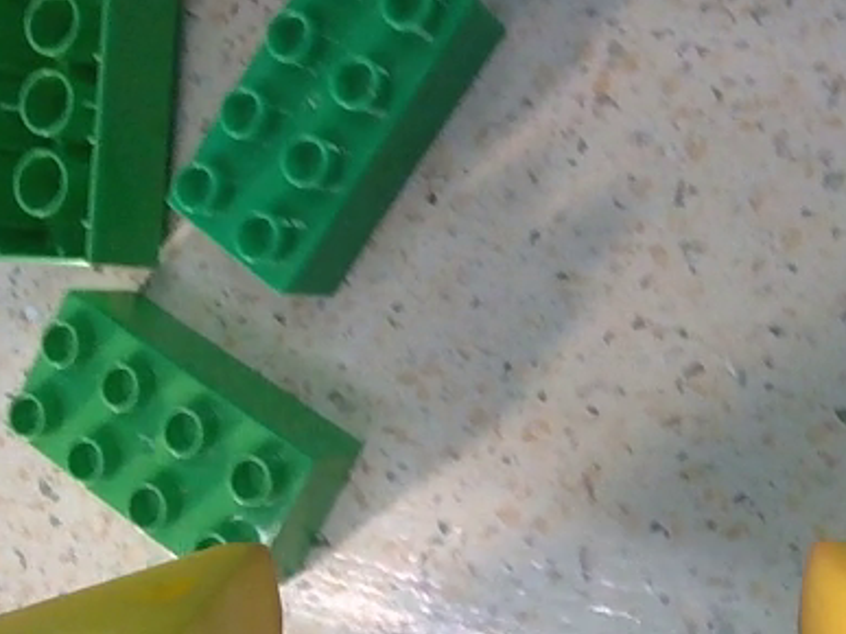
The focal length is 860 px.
fingertips to the green brick near (184,438) - 9cm.
